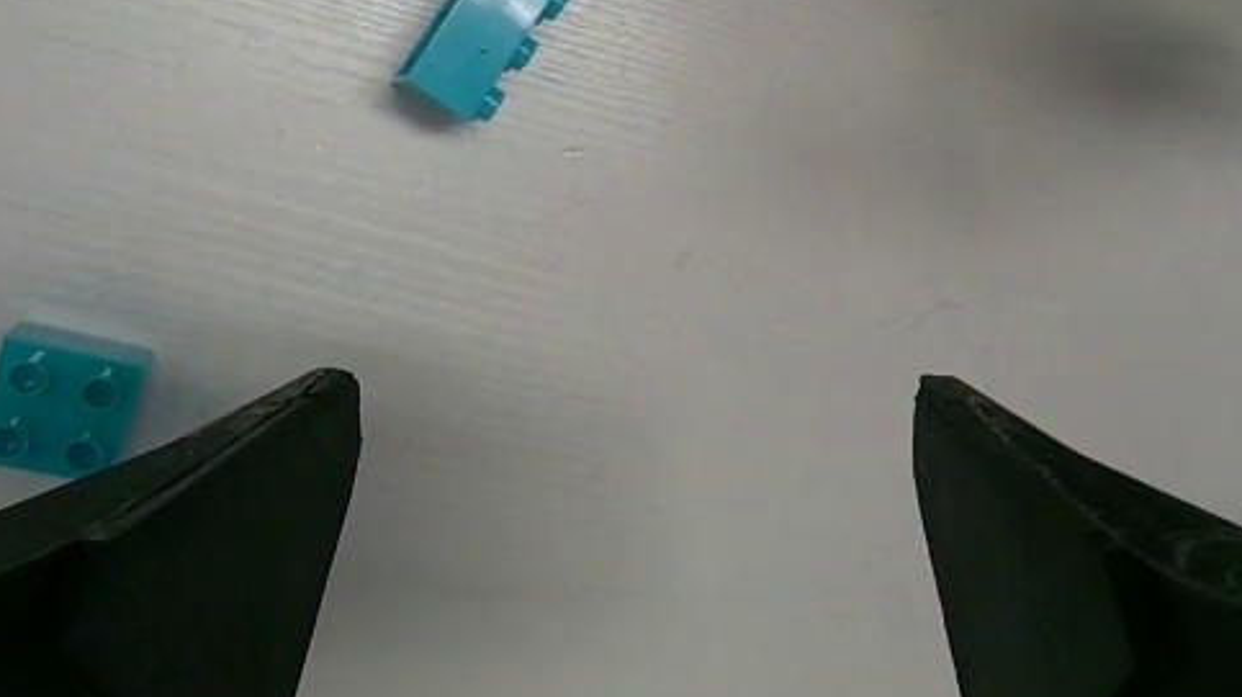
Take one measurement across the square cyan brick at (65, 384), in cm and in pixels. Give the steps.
Physical size: about 3.4 cm
Endpoints: (46, 471), (77, 332)
Size in pixels = sqrt((77 - 46)^2 + (471 - 332)^2) = 142 px
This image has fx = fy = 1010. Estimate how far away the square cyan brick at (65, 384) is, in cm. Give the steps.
Depth = focal length * physical size / size in pixels = 1010 * 3.4 / 142 = 24.2 cm
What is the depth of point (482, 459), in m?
0.304
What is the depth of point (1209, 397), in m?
0.411
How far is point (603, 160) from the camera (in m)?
0.303
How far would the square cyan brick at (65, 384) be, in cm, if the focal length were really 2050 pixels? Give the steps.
Depth = focal length * physical size / size in pixels = 2050 * 3.4 / 142 = 49.1 cm
